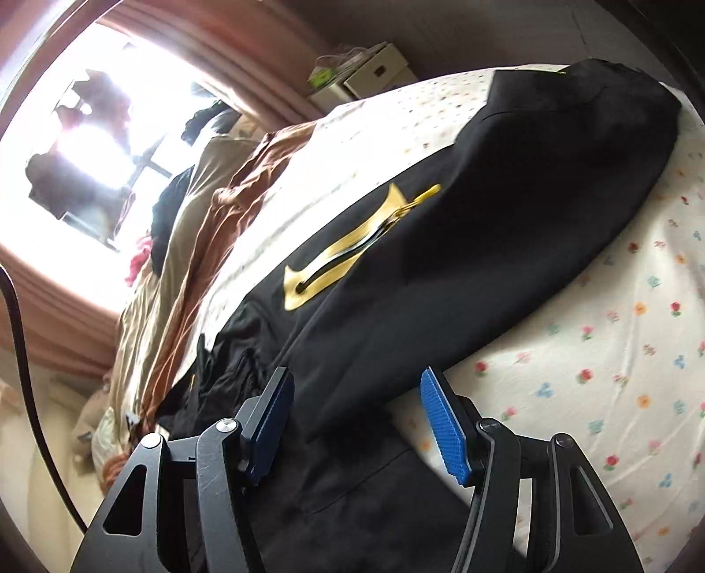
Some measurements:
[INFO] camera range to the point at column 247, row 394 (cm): 28
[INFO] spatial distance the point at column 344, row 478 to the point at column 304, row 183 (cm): 45
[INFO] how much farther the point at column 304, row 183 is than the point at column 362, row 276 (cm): 23
